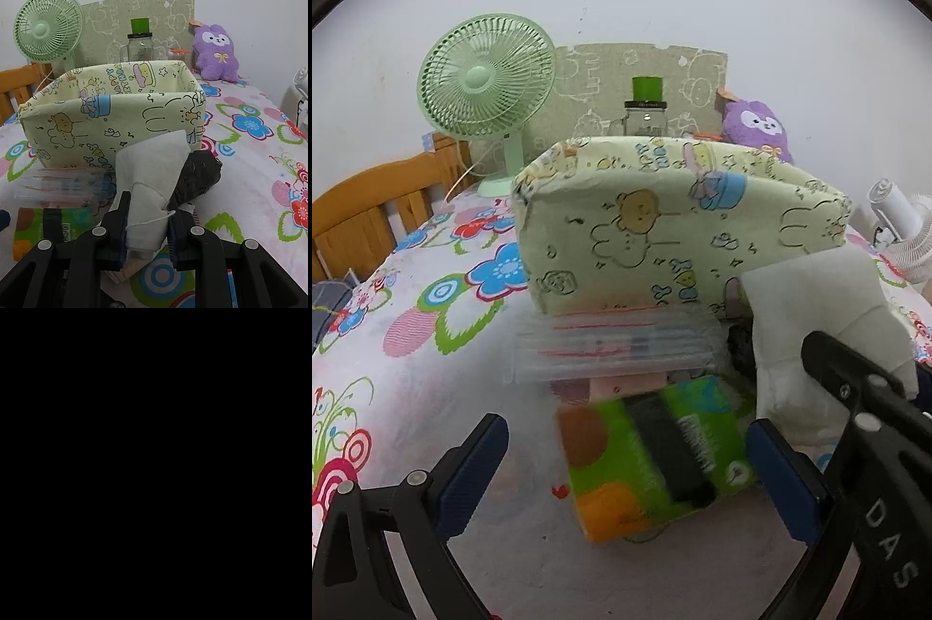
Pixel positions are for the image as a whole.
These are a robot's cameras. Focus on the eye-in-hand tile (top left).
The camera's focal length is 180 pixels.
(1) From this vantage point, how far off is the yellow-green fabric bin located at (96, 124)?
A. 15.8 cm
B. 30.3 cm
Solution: A
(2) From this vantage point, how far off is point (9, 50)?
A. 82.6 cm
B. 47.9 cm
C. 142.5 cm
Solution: B
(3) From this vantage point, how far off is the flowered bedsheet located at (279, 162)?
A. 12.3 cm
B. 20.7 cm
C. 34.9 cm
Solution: B
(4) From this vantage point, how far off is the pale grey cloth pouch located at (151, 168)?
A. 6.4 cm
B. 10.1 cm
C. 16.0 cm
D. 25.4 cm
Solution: B
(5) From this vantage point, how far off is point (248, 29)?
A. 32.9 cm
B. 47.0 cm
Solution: B
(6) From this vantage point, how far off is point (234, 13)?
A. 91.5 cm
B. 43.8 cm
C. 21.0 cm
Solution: B
